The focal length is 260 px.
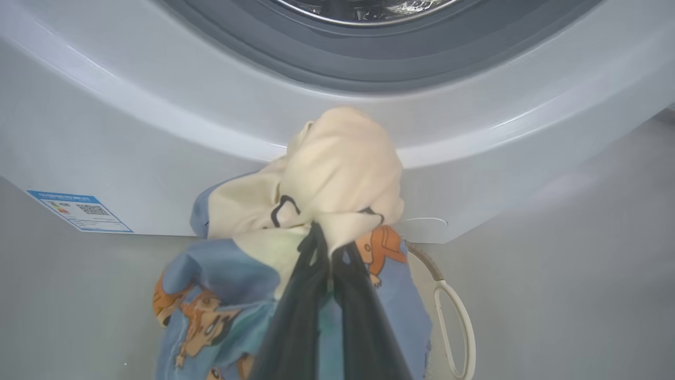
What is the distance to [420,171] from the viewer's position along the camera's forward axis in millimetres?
262

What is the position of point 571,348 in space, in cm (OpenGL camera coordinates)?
(42.6, -30.1, -44.3)

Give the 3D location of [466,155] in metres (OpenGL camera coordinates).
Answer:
(0.123, 0.025, -0.243)

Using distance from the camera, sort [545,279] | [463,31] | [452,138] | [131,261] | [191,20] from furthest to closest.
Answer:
[545,279] > [131,261] > [452,138] > [463,31] > [191,20]

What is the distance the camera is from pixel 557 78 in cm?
19.0

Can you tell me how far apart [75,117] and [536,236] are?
2.461ft

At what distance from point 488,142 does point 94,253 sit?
0.494m

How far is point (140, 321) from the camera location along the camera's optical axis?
31.5cm

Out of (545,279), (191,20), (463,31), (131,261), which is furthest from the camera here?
(545,279)

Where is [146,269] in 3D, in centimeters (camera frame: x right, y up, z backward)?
(-25.7, -11.9, -34.4)

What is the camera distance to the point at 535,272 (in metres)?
0.510

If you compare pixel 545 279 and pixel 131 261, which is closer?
pixel 131 261

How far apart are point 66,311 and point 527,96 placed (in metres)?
0.545

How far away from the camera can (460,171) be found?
0.269 metres

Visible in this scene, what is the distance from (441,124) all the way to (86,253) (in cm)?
46.7

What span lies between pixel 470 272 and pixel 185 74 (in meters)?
0.518

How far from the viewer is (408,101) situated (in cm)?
20.3

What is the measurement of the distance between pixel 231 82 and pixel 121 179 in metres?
0.153

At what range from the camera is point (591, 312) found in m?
0.496

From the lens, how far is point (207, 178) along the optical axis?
240mm

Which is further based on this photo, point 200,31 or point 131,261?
point 131,261

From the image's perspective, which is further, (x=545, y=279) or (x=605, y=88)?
(x=545, y=279)

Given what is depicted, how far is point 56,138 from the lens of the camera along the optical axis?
17.9cm
